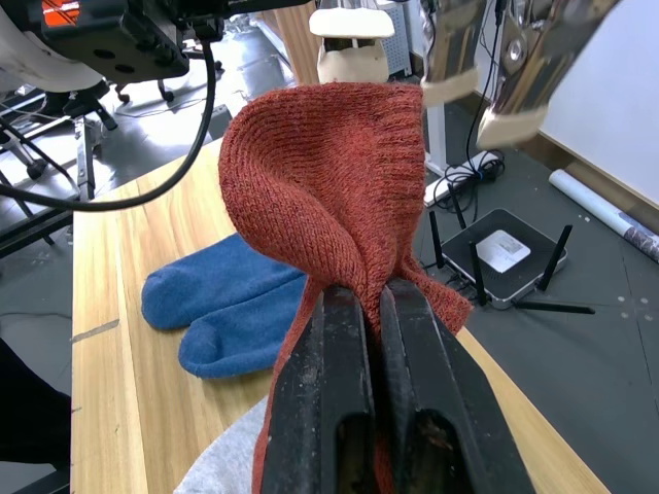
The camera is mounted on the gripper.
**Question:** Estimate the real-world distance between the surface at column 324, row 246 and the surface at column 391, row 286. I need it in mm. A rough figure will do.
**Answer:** 18 mm.

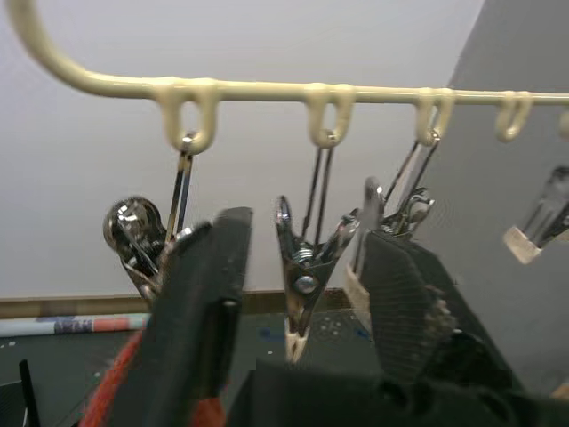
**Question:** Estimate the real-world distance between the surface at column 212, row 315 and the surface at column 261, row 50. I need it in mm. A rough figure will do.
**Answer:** 667 mm.

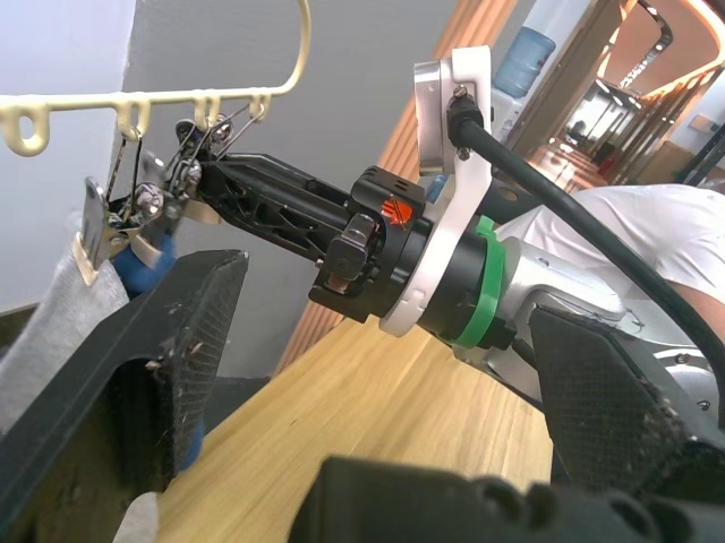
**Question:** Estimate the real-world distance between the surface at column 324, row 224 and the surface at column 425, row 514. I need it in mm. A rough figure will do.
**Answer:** 129 mm.

